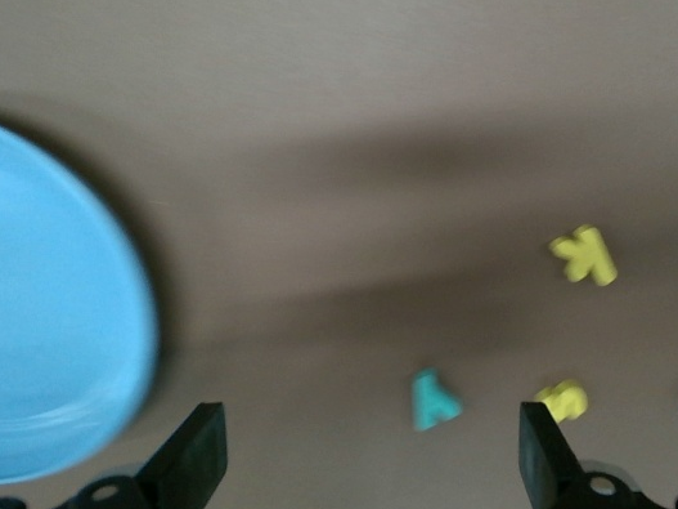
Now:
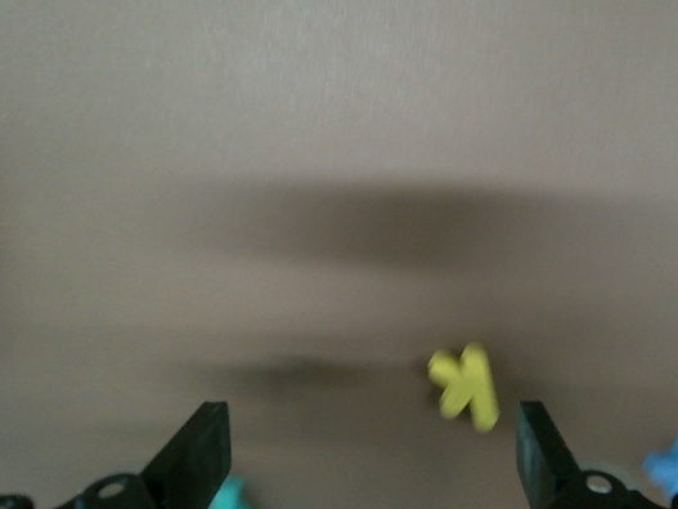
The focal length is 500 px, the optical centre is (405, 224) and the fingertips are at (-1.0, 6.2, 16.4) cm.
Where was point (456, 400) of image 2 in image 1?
[580, 269]
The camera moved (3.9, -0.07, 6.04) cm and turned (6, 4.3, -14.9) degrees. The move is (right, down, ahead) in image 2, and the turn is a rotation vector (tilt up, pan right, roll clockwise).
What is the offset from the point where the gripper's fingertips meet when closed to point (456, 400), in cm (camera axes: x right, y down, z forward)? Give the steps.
Same point in image 1: (580, 269)
Lens distortion: small
Without the rotation = (580, 269) rotated by (-6, -4.3, 14.9) degrees = (518, 359)
Shift in x = 518 - 456 = 62 px
Pixels from centre = 518 - 405 = 113 px
Depth = (focal length * move right - pixels from centre * move ahead) / shift = (500 * 3.9 - 113 * 6.04) / 62 = (1950 - 682.52) / 62 = 1267.48 / 62 = 20.4 cm
Right of the camera = (x - centre x) * depth / focal length = (456 - 405) * 20.4 / 500 = 2.1 cm
Down from the camera = (y - centre y) * depth / focal length = (400 - 224) * 20.4 / 500 = 7.2 cm
Offset = (right, down, depth) - fingertips = (2.1, 7.2, 20.4) - (-1.0, 6.2, 16.4) = (3.1, 1.0, 4.0) cm
Would closing now pinch that exact spot? no
